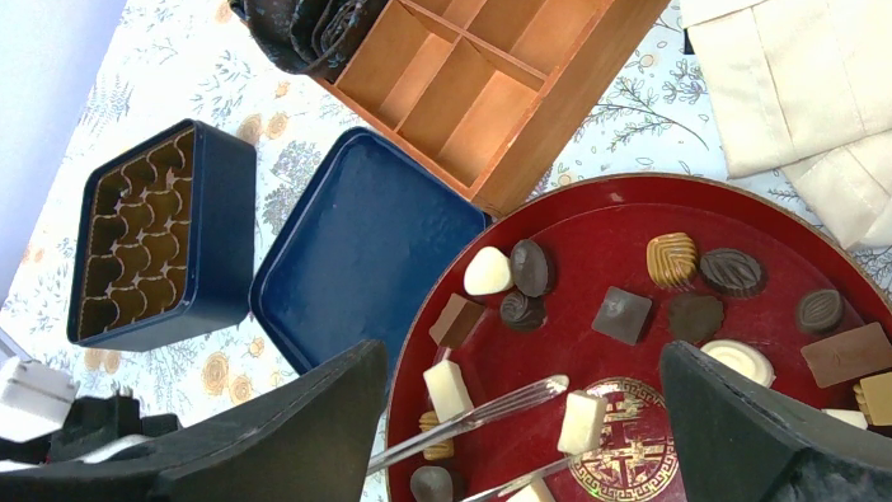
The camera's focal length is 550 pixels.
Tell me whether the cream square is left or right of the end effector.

Looks like right.

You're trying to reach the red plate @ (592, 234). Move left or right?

Right, that's it.

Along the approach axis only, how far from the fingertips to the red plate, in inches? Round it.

The red plate is 6 inches ahead.

